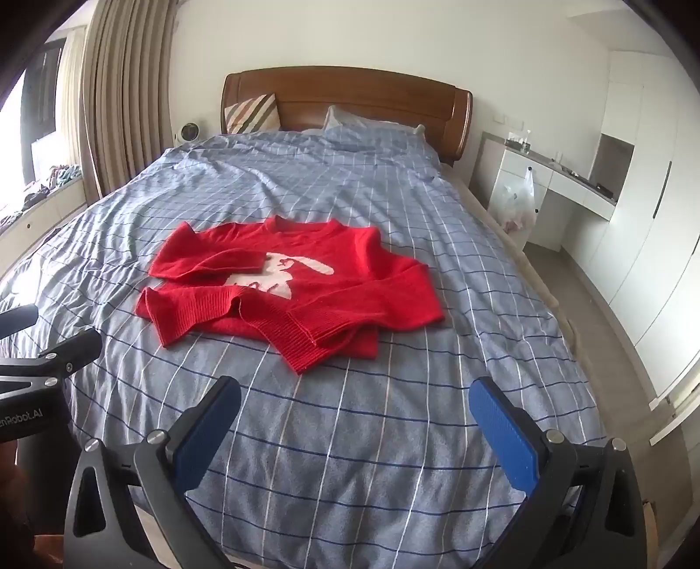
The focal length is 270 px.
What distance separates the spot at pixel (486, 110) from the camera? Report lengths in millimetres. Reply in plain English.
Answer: 1430 mm from the camera.
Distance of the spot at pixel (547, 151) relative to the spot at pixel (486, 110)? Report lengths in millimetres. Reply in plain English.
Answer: Around 626 mm.
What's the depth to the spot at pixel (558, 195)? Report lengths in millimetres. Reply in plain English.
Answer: Estimated at 1707 mm.
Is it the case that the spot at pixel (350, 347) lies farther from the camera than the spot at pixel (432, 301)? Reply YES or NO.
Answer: NO
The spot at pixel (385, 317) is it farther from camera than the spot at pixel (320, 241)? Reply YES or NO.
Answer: NO
